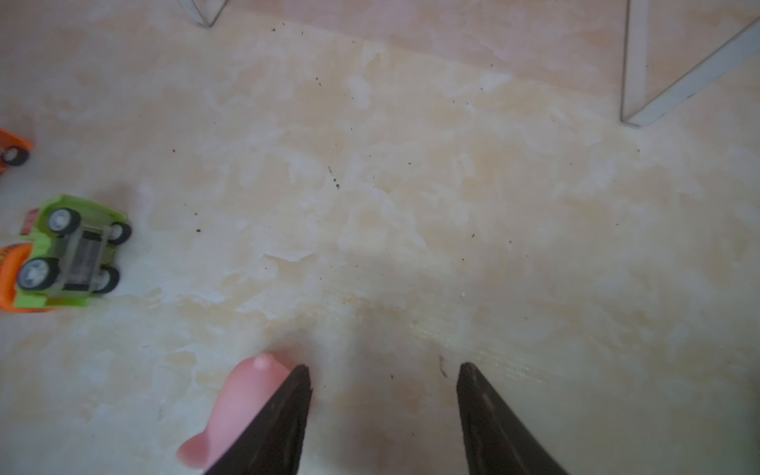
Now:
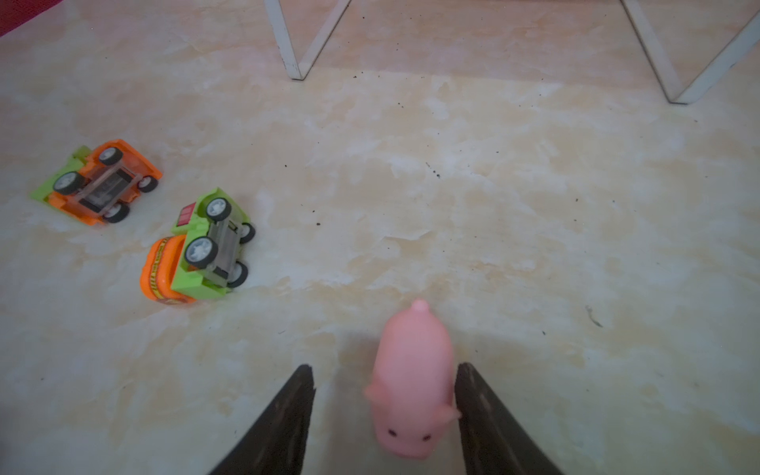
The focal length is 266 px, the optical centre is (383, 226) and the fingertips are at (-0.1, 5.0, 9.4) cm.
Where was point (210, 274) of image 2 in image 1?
[59, 293]
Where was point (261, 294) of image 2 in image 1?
[130, 304]
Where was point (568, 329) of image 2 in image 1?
[415, 376]
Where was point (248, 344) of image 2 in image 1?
[112, 354]
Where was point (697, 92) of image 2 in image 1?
[655, 113]
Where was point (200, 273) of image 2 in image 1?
[41, 295]
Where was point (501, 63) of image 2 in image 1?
[451, 34]
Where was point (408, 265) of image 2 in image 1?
[281, 290]
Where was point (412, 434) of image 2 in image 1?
out of view
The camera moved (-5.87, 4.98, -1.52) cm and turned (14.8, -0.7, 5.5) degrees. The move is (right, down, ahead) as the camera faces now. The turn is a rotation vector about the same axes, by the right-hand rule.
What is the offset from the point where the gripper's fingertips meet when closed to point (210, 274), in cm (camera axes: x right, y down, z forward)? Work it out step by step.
Same point in image 1: (59, 293)
Lens distortion: small
Without the rotation = (59, 293) rotated by (-14.8, 0.7, -5.5) degrees = (40, 407)
Shift in x = 40 - 210 = -170 px
Pixels from centre = 40 - 383 = -343 px
Depth = (focal length × move right - pixels from centre × move ahead) / shift = (266 × (-5.87) - (-343) × (-1.52)) / (-170) = (-1561.42 - 521.36) / (-170) = -2082.78 / (-170) = 12.3 cm
Right of the camera = (x - centre x) × depth / focal length = (210 - 383) × 12.3 / 266 = -8.0 cm
Down from the camera = (y - centre y) × depth / focal length = (274 - 226) × 12.3 / 266 = 2.2 cm
Offset = (right, down, depth) - fingertips = (-8.0, 2.2, 12.3) - (-0.1, 5.0, 9.4) = (-7.9, -2.8, 2.9) cm
Between the fingers? no
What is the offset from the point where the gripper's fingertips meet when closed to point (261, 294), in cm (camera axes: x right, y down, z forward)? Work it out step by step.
Same point in image 1: (130, 304)
Lens distortion: small
Without the rotation = (130, 304) rotated by (-14.8, 0.7, -5.5) degrees = (116, 413)
Shift in x = 116 - 261 = -145 px
Pixels from centre = 116 - 383 = -267 px
Depth = (focal length × move right - pixels from centre × move ahead) / shift = (266 × (-5.87) - (-267) × (-1.52)) / (-145) = (-1561.42 - 405.84) / (-145) = -1967.26 / (-145) = 13.6 cm
Right of the camera ≈ -6.3 cm
Down from the camera ≈ 3.3 cm
Offset = (right, down, depth) - fingertips = (-6.3, 3.3, 13.6) - (-0.1, 5.0, 9.4) = (-6.2, -1.7, 4.2) cm
Between the fingers? no
